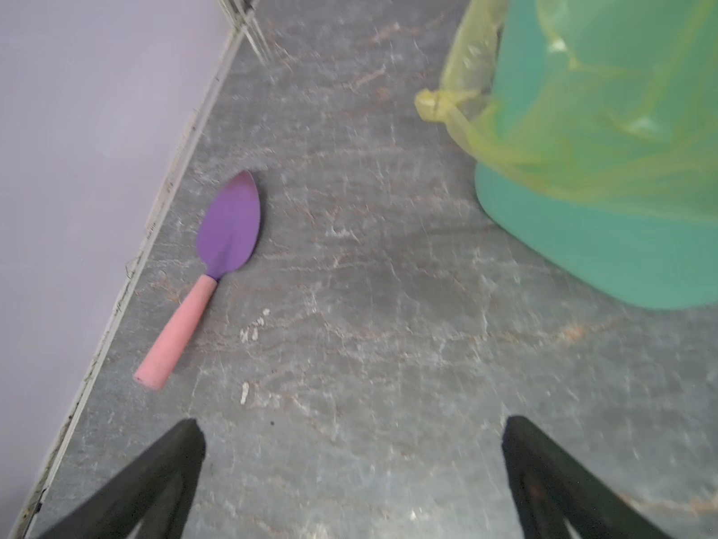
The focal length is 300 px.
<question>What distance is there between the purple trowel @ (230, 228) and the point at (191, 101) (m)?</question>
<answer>roughly 0.24 m</answer>
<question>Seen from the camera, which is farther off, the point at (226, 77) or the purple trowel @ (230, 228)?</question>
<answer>The more distant is the point at (226, 77).</answer>
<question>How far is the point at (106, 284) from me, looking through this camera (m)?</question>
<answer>Close to 0.35 m.</answer>
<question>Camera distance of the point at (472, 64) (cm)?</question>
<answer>Estimated at 17 cm.</answer>
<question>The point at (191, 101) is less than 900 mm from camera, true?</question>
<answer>yes</answer>
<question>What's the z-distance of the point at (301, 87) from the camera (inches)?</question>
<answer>14 in or so.</answer>
